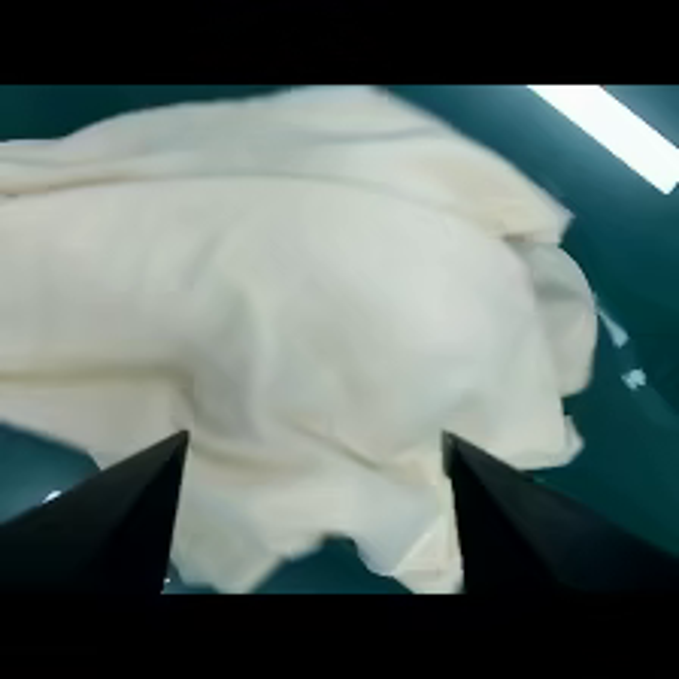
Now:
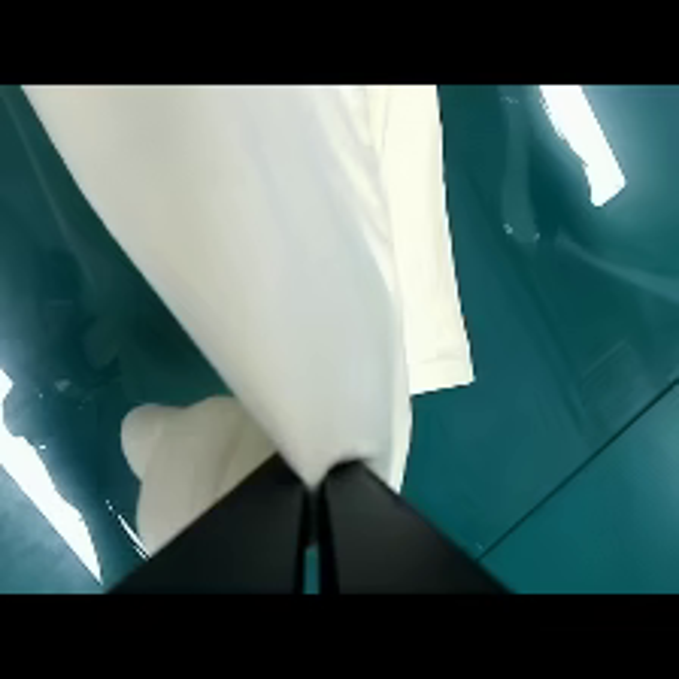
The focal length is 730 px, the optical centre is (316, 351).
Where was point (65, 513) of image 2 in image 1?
out of view
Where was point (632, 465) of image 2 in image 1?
out of view
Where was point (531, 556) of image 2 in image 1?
out of view
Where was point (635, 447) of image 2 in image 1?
out of view
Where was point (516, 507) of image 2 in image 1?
out of view
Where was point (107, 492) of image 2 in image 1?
out of view
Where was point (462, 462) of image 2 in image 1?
out of view
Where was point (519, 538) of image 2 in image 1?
out of view
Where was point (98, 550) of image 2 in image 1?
out of view
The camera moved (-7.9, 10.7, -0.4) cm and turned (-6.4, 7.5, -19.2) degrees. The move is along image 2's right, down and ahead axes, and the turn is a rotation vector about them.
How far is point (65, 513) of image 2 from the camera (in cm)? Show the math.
In image 1: out of view, so can't triangulate
Depth ≈ 39.6 cm
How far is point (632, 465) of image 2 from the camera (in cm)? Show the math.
In image 1: out of view, so can't triangulate
Depth ≈ 51.6 cm
